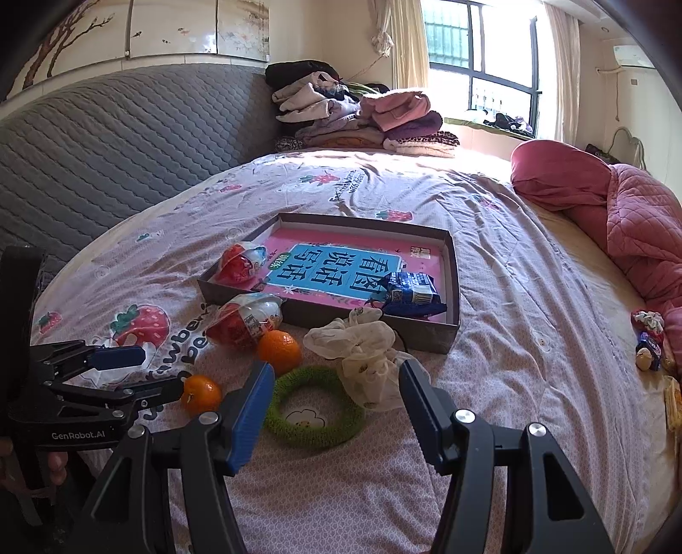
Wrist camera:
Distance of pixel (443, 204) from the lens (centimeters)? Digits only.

53.7

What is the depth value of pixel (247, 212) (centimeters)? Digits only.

52.9

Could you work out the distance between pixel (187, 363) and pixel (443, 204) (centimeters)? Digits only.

57.4

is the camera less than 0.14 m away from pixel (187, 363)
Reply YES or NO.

NO.

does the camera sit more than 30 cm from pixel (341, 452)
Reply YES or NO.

NO.

